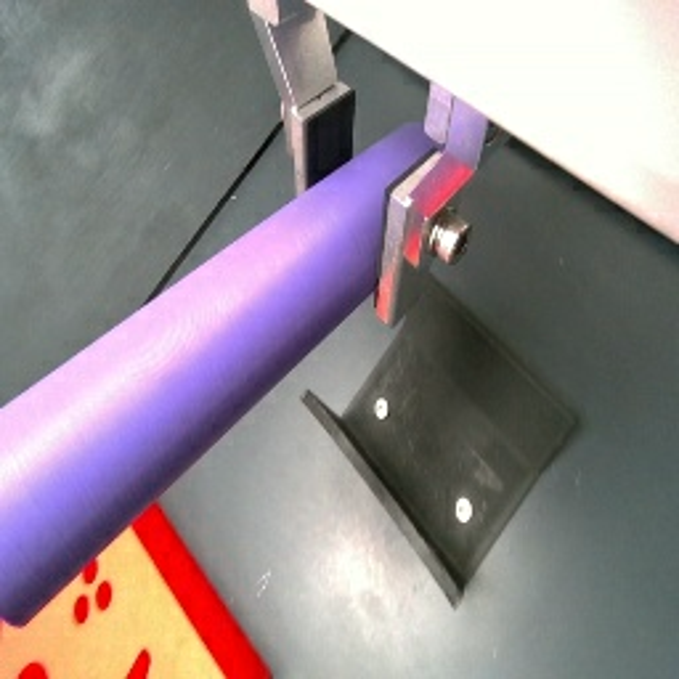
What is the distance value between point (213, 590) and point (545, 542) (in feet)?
0.785

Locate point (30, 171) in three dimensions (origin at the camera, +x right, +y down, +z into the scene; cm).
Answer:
(-26.2, -11.2, 35.8)

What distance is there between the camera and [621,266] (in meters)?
0.285

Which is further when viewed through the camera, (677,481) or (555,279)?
(555,279)

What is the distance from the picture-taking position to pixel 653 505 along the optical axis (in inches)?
9.74

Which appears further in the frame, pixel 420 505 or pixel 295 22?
pixel 420 505

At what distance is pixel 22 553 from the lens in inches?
3.66

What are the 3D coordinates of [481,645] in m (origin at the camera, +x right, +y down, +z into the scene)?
(0.094, 0.142, 0.257)

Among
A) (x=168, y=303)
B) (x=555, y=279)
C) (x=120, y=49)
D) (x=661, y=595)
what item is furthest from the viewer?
(x=120, y=49)

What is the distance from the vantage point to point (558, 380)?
0.280 metres

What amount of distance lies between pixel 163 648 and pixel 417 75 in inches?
15.74

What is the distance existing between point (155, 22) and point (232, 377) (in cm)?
34.7

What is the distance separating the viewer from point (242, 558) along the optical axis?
320 millimetres

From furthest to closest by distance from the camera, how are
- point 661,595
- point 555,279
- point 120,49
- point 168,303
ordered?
point 120,49 → point 555,279 → point 661,595 → point 168,303

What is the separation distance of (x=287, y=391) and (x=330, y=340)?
0.153ft

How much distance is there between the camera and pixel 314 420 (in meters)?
0.329

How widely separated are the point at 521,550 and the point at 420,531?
7.5 centimetres

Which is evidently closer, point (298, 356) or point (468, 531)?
point (298, 356)

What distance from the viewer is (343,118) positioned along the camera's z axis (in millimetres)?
161

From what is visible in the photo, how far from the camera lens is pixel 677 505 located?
9.60 inches

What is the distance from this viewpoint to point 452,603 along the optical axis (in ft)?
0.668

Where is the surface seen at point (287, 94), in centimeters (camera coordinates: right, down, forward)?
(-1.6, -6.8, 15.1)

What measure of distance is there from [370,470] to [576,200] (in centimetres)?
21.8
